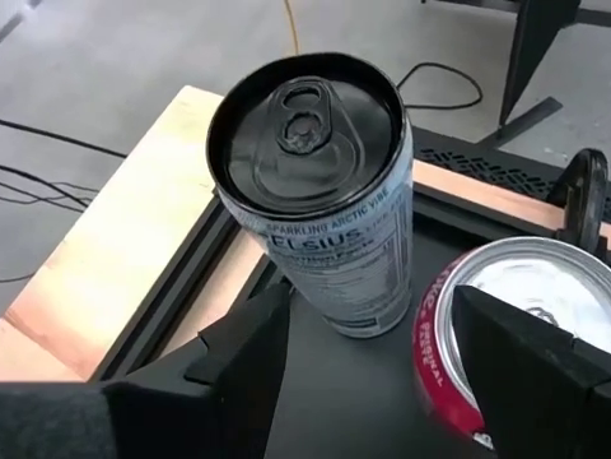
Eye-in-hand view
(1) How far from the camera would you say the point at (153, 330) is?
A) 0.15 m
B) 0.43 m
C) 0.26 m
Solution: C)
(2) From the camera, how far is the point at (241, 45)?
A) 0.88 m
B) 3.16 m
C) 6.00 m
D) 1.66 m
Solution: D)
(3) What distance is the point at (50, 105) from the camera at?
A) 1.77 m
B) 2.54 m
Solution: A)
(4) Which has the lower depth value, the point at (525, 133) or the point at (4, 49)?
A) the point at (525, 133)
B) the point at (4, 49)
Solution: A)
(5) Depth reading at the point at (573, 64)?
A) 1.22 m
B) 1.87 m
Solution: A)
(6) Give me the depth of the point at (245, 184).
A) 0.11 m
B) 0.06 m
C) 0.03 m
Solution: A)
